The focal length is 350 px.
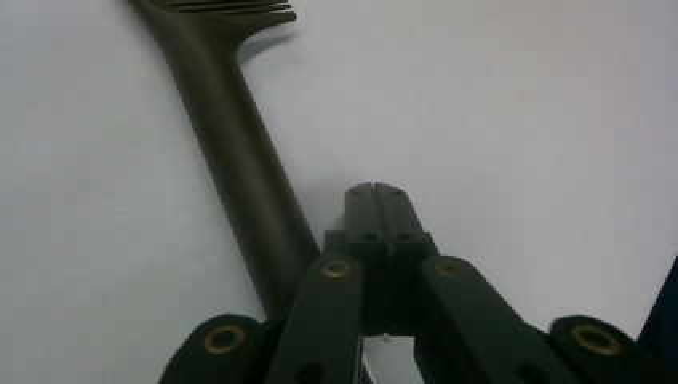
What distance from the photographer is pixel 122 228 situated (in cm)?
9.2

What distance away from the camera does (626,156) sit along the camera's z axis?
167 mm

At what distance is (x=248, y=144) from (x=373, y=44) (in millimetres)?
76

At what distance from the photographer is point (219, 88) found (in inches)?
3.90

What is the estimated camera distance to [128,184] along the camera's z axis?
9.5 centimetres

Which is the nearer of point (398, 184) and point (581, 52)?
point (398, 184)

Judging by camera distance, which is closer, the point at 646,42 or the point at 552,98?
the point at 552,98

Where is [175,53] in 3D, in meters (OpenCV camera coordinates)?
(-0.048, -0.040, 0.101)

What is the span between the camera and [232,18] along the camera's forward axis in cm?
9.5

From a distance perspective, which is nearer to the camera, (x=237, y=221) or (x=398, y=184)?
(x=237, y=221)

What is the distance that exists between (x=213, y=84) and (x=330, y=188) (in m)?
0.047

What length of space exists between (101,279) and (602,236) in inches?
7.20

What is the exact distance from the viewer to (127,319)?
0.086 meters

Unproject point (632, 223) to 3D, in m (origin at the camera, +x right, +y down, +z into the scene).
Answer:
(0.133, 0.014, 0.155)

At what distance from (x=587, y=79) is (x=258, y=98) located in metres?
0.166

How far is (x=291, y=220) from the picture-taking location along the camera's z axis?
81 mm

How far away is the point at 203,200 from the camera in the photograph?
0.100 metres

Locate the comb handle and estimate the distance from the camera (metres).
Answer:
(242, 160), 0.090 metres
